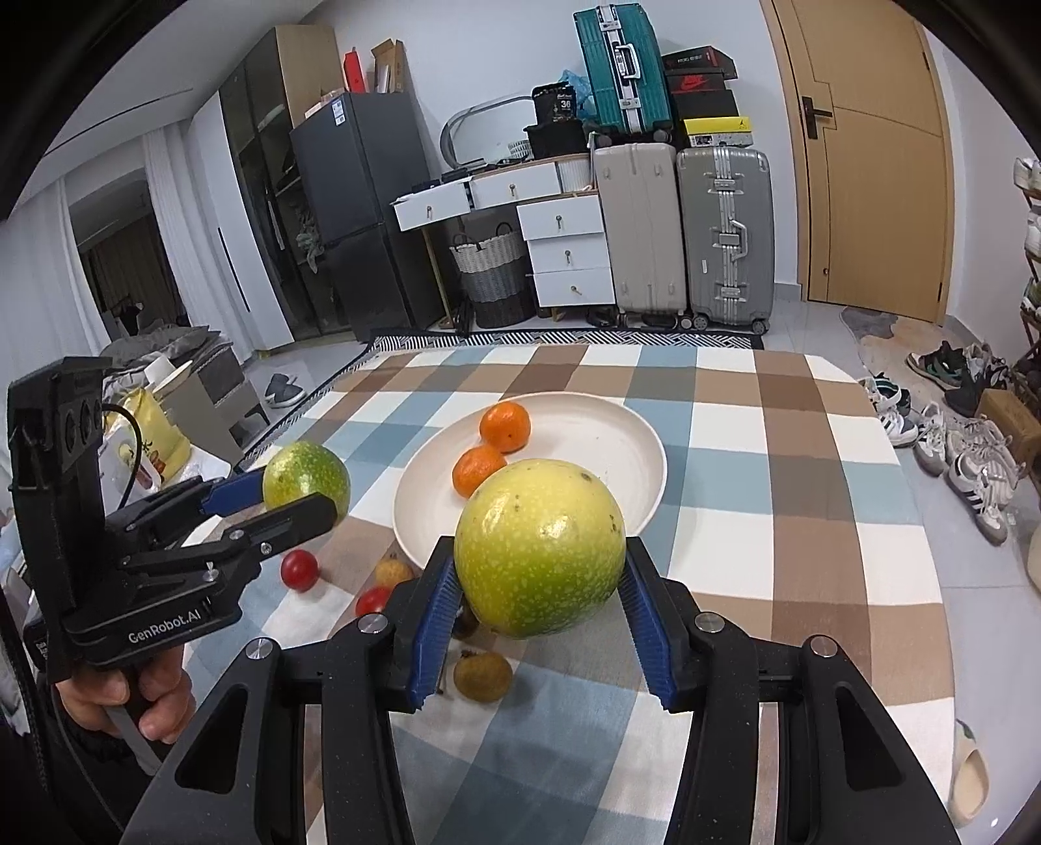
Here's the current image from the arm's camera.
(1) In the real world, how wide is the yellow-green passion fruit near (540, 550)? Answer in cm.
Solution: 4.5 centimetres
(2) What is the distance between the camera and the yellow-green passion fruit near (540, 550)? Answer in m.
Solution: 0.088 metres
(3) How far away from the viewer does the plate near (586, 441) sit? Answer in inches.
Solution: 12.7 inches
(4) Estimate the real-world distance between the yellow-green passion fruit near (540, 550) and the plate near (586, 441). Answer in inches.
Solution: 9.4 inches
